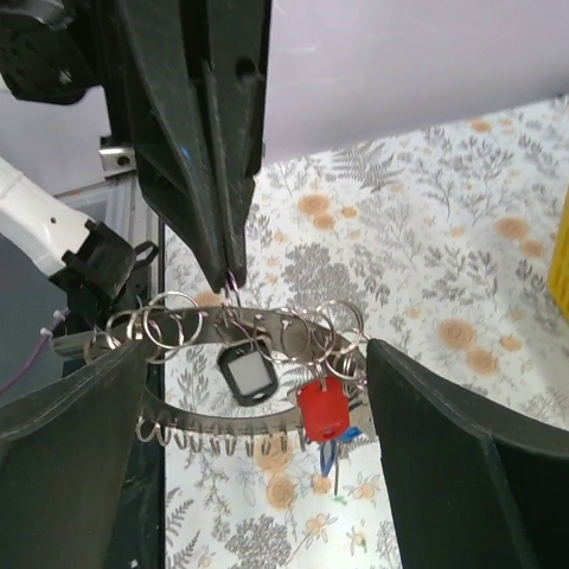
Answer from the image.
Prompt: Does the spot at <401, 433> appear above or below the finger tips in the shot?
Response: below

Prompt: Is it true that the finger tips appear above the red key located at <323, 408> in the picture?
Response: yes

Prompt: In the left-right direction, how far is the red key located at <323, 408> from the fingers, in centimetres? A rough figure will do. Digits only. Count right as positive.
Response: +3

